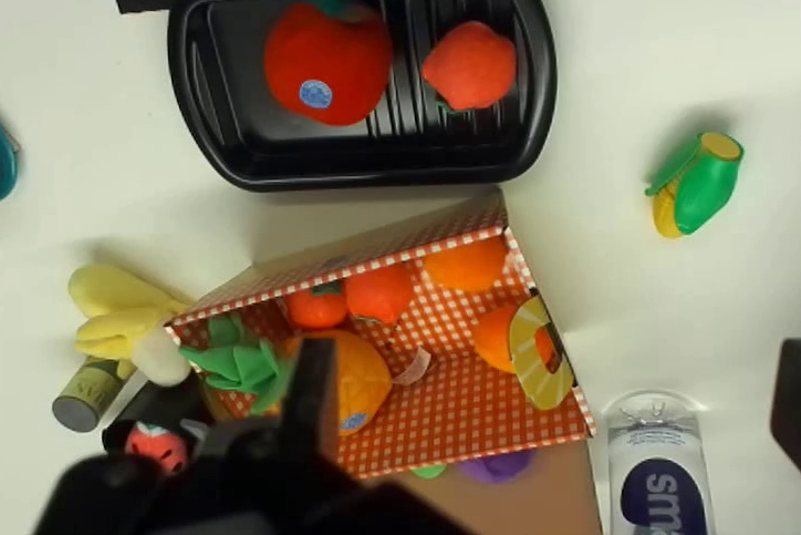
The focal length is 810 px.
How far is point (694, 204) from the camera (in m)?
0.519
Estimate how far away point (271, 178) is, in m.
0.584
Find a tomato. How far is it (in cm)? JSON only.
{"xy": [330, 64], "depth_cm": 47.8}
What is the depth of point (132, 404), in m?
0.689
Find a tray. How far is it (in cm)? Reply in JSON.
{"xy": [359, 175], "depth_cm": 56.7}
